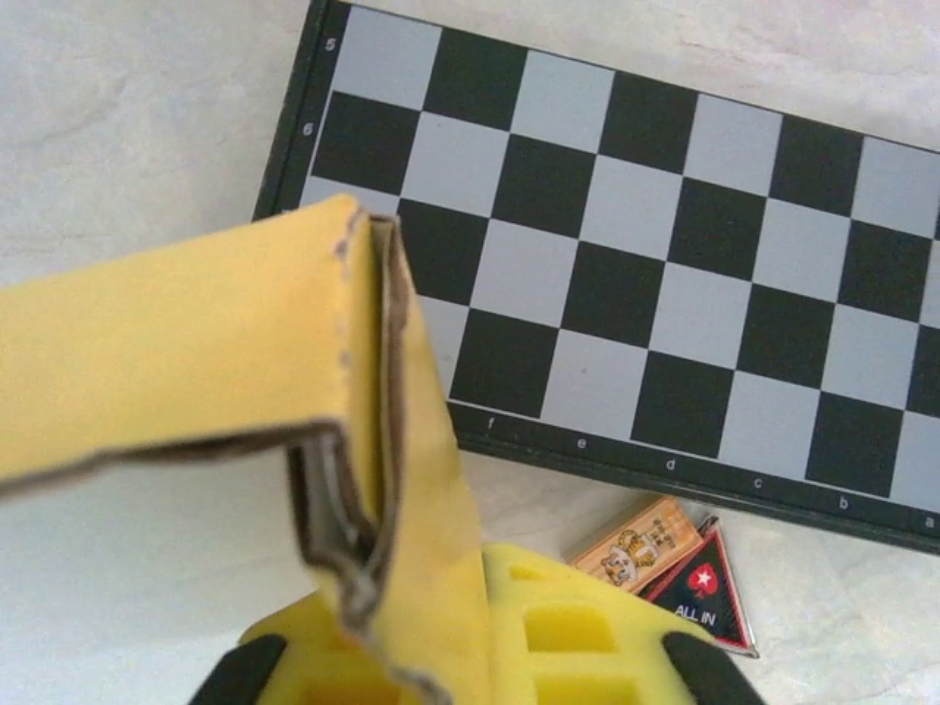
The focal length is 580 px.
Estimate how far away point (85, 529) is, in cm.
26.9
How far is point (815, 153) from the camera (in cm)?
25.9
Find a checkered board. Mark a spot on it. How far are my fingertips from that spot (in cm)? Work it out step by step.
Where the fingertips would meet: at (472, 572), depth ≈ 9.3 cm
Checkered board: at (661, 250), depth ≈ 25.1 cm
Ahead = object depth − fingertip depth = 25.1 − 9.3 = 15.8 cm
Right of the fingertips ≈ 8.5 cm
Down from the fingertips ≈ -8.1 cm
Straight-line distance = √(ahead² + right² + down²) = √(15.8² + 8.5² + (-8.1)²) = 19.7 cm
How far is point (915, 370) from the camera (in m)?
0.254
